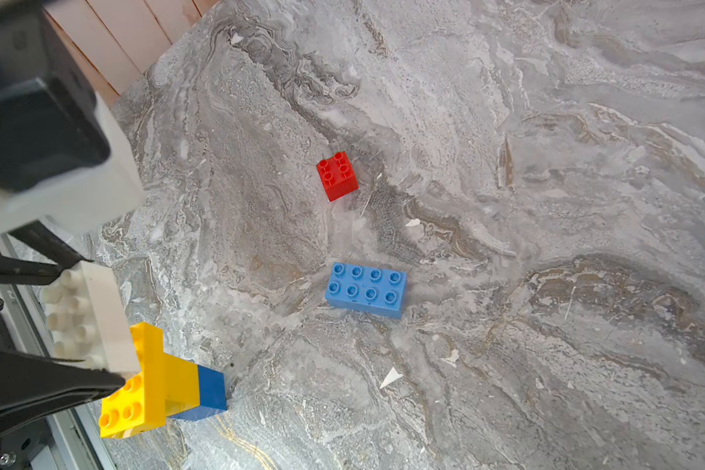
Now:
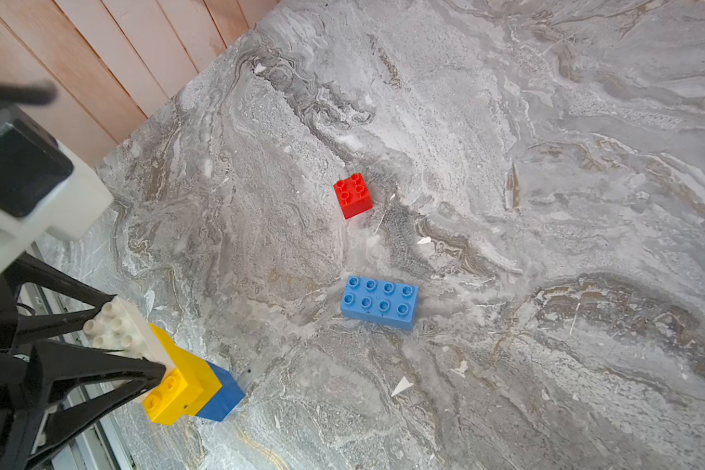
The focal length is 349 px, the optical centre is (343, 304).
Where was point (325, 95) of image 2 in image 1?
[307, 67]
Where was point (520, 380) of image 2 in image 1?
[513, 369]
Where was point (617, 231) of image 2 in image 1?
[615, 208]
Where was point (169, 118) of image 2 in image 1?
[142, 96]
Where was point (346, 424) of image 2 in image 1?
[333, 418]
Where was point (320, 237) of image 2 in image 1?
[303, 222]
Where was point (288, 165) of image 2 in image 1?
[268, 144]
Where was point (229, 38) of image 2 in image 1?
[203, 6]
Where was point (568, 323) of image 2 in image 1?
[563, 308]
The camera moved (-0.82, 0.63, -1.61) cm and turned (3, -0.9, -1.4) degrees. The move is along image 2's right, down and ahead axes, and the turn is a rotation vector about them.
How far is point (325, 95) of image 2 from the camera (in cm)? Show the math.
Match in image 1: (307, 67)
Lens distortion: small, but non-square pixels can throw off triangulation
Depth ≈ 46.8 cm
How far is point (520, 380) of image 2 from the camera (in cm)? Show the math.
Match in image 1: (513, 369)
Lens distortion: small
Corrected for the turn = (513, 369) rotated by (-3, 0.9, 1.4) degrees = (520, 393)
Shift in y = 393 − 380 = 13 px
Pixels from centre = 393 − 304 = 89 px
Depth = (focal length × move down − pixels from centre × move ahead) ÷ shift = (349 × 0.63 − 89 × (-1.61)) ÷ 13 = (219.87 − (-143.29)) ÷ 13 = 363.16 ÷ 13 = 27.9 cm
